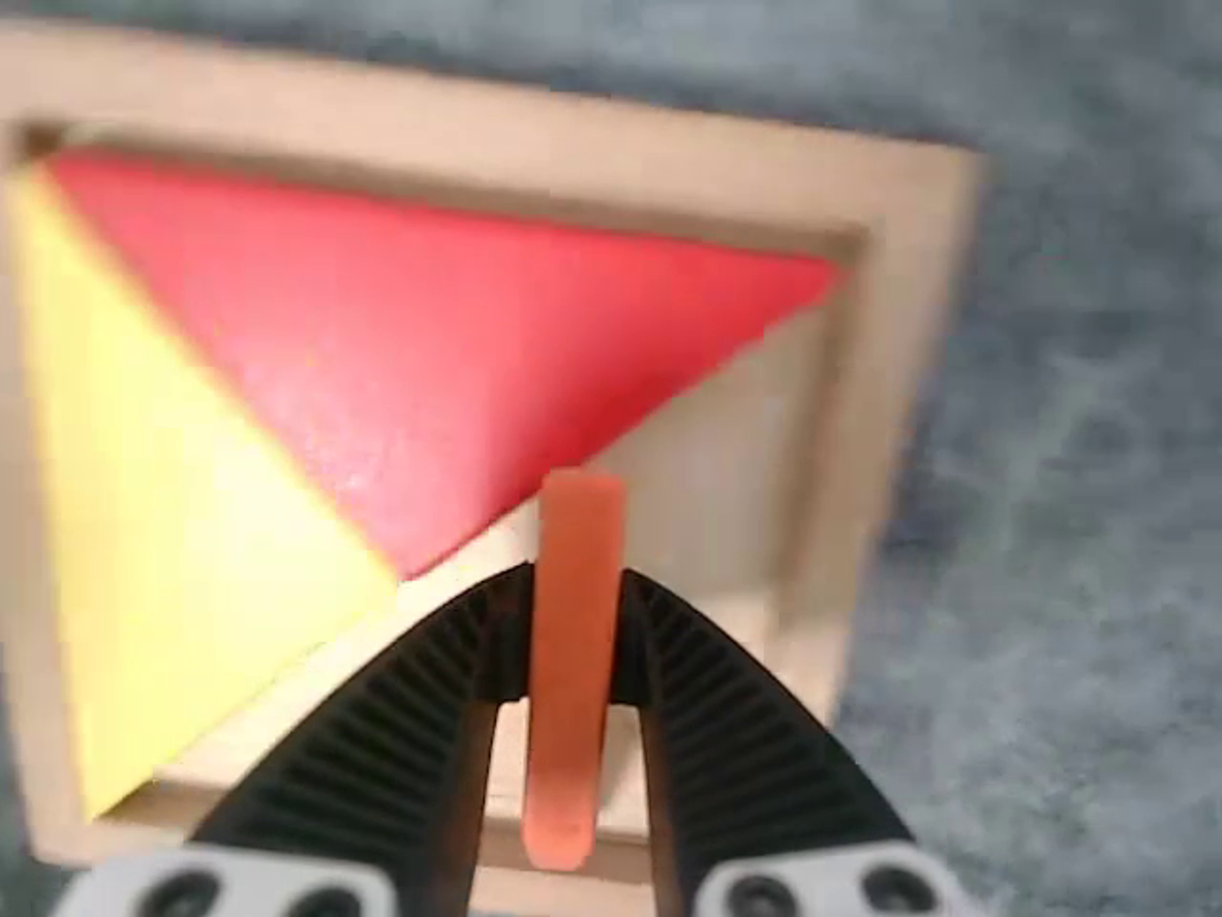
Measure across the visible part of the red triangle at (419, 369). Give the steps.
True size ≈ 5.0 cm
Opposite edges: (391, 558), (443, 210)
Size in the image = sqrt((443 - 391)^2 + (558 - 210)^2) = 352 px
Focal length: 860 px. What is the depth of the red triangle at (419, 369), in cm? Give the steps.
Distance = focal length * true size / size in the image = 860 * 5.0 / 352 = 12.2 cm
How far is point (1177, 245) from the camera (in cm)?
11.2
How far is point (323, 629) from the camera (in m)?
0.131
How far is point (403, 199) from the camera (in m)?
0.112
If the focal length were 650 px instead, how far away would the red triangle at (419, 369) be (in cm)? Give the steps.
Distance = focal length * true size / size in the image = 650 * 5.0 / 352 = 9.2 cm
